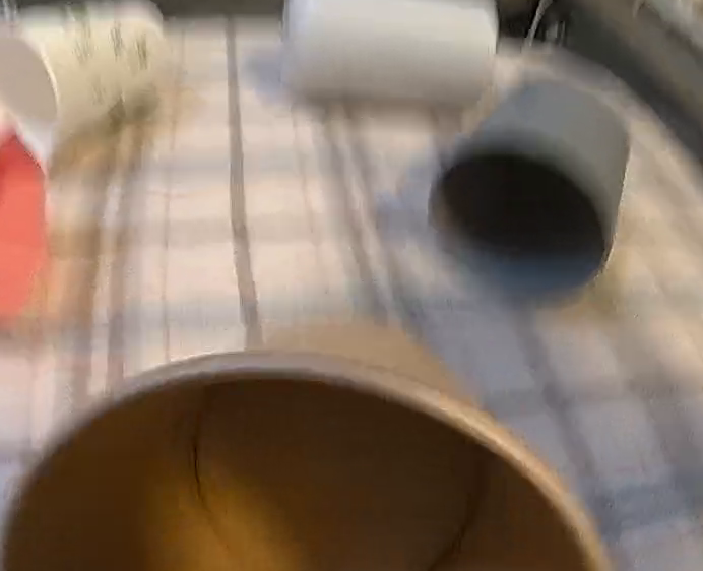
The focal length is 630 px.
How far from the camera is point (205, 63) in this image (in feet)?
1.14

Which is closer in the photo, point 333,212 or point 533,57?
point 333,212

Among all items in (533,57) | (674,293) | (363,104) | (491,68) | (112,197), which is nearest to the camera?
(112,197)

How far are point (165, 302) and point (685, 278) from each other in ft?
0.82

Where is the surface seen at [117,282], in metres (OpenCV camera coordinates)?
(-0.084, -0.003, 0.216)

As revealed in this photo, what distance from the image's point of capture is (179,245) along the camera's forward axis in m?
0.24

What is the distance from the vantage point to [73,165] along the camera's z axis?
0.26m

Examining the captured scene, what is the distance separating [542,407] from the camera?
0.698 feet

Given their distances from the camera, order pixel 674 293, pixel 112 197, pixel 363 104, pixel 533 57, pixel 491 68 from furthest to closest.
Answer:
1. pixel 533 57
2. pixel 363 104
3. pixel 491 68
4. pixel 674 293
5. pixel 112 197

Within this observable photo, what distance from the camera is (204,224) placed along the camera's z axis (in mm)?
246

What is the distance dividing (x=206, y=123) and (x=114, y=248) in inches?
3.89

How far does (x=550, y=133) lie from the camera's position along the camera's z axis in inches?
8.41

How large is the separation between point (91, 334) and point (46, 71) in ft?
0.36

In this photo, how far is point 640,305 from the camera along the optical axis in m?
0.27

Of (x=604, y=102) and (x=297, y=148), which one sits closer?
(x=604, y=102)

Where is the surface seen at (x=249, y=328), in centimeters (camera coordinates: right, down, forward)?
(-3.5, 1.5, 21.3)

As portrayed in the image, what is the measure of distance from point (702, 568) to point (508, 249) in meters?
0.15

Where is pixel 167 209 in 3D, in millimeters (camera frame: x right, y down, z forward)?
(-75, -33, 249)

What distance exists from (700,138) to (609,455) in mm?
605

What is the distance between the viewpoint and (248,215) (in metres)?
0.25

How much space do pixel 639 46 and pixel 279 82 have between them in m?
0.63

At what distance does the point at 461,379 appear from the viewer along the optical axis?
214mm
